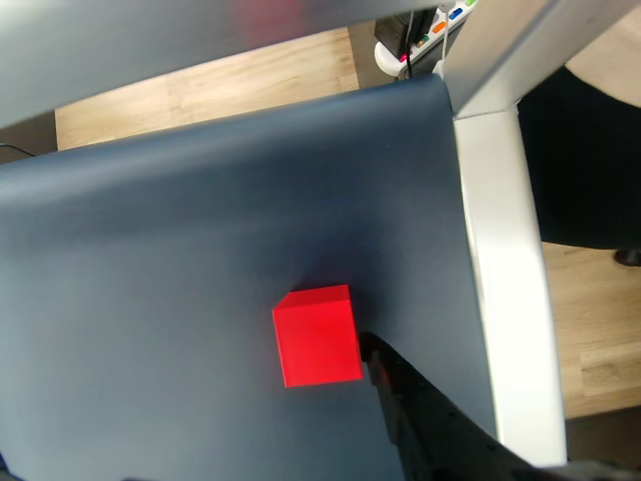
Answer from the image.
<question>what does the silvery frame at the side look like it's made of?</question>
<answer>metal, probably aluminium</answer>
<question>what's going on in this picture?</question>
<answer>a dark gripper finger is right beside a red cube on a dark blue-grey surface, with a pale metal frame around it and a wood-look floor beyond.</answer>
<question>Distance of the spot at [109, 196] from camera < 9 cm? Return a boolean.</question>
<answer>false</answer>
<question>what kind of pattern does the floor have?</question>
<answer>light wood grain planks</answer>
